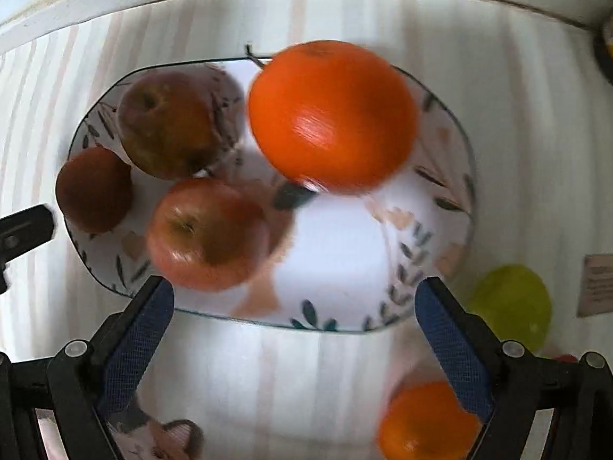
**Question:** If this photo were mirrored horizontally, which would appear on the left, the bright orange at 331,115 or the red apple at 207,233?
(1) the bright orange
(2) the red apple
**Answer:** 1

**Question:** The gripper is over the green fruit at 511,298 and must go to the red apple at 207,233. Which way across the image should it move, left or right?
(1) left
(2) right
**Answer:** 1

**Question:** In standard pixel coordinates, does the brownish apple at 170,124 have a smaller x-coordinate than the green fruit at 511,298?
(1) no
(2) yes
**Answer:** 2

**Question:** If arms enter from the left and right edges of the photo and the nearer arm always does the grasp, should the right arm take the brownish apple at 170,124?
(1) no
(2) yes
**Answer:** 1

